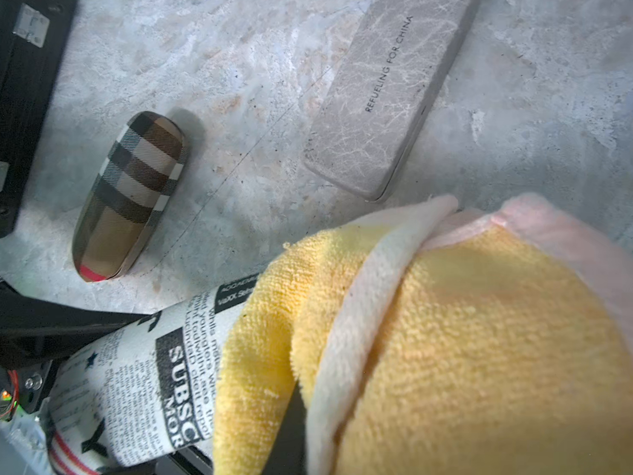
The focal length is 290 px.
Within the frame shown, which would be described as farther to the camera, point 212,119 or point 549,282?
point 212,119

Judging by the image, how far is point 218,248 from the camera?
0.274m

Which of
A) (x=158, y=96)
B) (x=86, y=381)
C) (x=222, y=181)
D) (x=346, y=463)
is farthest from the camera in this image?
(x=158, y=96)

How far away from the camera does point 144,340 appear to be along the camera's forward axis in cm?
14.4

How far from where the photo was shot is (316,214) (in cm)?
24.1

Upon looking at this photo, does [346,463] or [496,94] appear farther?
[496,94]

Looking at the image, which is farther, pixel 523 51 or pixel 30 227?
pixel 30 227

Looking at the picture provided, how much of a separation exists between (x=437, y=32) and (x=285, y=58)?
0.447ft

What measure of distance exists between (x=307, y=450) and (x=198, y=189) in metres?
0.263

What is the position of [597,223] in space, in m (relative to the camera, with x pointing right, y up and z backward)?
(0.183, 0.009, -0.178)

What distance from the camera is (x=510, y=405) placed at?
63 mm

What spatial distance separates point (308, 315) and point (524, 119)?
21.2cm

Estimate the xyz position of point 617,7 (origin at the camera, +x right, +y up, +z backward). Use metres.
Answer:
(0.207, 0.148, -0.183)

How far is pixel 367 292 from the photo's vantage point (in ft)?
0.252

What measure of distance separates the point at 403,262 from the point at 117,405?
146mm

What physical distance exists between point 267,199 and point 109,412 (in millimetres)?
169

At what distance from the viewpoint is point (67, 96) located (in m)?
0.364

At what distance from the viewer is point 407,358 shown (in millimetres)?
70

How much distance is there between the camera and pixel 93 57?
354 mm

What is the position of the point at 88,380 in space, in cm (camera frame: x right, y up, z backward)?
(-11.0, -6.5, -14.7)

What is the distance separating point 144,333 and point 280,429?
0.102m

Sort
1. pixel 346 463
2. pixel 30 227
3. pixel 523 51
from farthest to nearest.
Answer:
1. pixel 30 227
2. pixel 523 51
3. pixel 346 463

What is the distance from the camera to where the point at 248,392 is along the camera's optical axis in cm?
9.1
